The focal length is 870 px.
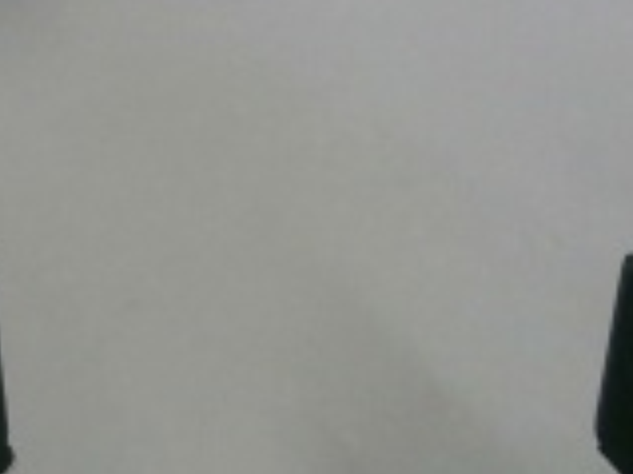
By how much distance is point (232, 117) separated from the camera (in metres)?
0.25

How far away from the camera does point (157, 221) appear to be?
0.23m

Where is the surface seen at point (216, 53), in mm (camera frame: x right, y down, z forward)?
(-31, -56, 271)

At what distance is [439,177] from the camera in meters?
0.22

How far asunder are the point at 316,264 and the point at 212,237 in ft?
0.10

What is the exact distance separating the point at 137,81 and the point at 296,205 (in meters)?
0.08

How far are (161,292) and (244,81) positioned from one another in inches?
3.00

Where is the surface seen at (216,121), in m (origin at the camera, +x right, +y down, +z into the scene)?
(-0.029, -0.033, 0.251)

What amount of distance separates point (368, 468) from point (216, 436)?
0.112 feet

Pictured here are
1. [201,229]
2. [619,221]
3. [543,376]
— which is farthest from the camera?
[201,229]

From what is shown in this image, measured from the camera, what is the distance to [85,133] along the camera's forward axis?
258 mm

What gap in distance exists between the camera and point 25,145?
0.26m

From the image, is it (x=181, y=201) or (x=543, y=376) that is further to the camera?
(x=181, y=201)

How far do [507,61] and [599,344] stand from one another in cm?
9.2

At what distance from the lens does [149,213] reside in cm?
23.3

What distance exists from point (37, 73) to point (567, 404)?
19.6 centimetres

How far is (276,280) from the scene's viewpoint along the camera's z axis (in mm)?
211

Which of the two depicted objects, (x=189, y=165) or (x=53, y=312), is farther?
(x=189, y=165)

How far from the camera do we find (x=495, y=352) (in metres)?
0.19

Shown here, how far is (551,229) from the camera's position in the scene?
0.676 feet

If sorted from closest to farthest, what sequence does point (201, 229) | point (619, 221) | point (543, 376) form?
point (543, 376), point (619, 221), point (201, 229)

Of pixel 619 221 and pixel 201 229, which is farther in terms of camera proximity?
pixel 201 229

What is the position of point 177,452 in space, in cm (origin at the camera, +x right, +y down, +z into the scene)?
(-3.1, 4.7, 18.5)
